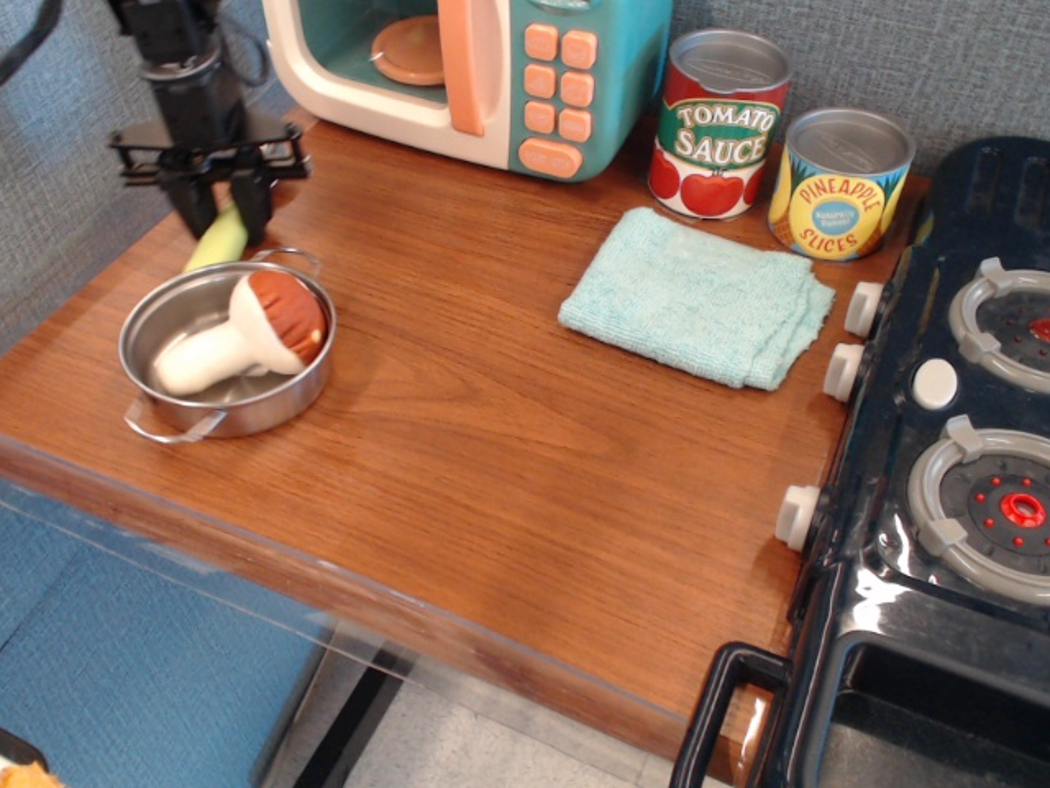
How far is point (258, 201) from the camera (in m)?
0.54
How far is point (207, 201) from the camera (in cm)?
56.2
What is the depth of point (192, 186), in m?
0.53
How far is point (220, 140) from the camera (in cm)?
51.2
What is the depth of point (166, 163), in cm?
52.8
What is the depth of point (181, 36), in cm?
47.1
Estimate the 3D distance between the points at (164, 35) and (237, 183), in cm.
8.3
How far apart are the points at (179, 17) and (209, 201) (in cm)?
12.2
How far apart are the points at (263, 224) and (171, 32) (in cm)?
11.4
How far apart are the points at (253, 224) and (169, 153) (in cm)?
5.6
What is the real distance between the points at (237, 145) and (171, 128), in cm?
3.3
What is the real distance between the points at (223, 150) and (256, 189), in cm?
2.6
